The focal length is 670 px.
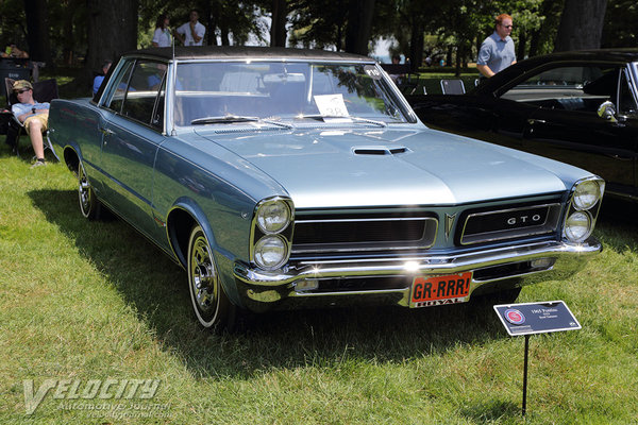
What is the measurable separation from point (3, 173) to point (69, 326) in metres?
4.72

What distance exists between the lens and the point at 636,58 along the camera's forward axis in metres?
5.77

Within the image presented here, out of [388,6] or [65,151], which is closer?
[65,151]

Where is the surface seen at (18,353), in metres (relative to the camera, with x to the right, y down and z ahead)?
(-1.53, 0.72, 3.44)

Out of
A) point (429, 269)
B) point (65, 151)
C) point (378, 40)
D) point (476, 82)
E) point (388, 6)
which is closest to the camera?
point (429, 269)

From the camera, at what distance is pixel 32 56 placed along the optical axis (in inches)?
926

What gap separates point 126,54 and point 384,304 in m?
3.34

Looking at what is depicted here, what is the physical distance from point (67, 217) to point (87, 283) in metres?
1.82

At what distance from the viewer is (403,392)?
10.3ft

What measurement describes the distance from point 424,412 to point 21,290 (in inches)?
107

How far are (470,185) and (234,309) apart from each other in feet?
4.44

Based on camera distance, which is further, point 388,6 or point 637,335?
point 388,6

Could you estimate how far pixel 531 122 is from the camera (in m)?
6.34

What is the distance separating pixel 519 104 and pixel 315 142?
3.35 metres

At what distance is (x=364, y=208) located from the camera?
3.11 m

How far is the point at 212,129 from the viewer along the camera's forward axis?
411cm

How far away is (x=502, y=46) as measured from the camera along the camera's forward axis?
8422mm

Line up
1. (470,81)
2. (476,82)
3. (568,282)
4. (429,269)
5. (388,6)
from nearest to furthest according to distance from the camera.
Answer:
(429,269) < (568,282) < (476,82) < (470,81) < (388,6)

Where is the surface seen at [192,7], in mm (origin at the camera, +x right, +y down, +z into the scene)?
(-5260, -8545, 28156)

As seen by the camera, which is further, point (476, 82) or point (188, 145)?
point (476, 82)

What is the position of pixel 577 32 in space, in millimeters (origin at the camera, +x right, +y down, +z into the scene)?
(4373, -3044, 11391)

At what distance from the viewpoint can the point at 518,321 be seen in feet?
9.38

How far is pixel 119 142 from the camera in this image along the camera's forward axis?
15.3ft
